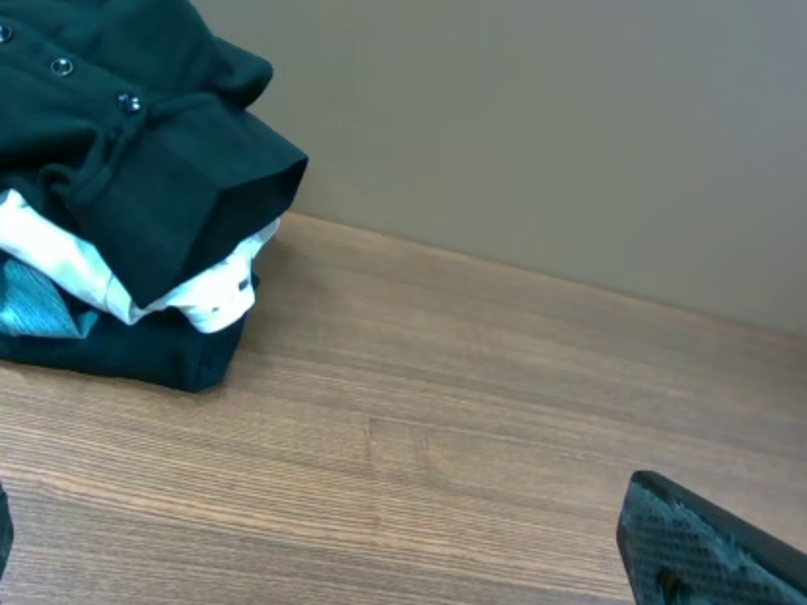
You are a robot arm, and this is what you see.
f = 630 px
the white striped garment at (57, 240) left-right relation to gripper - left
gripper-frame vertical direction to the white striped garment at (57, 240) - down
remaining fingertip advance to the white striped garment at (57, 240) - 222 mm
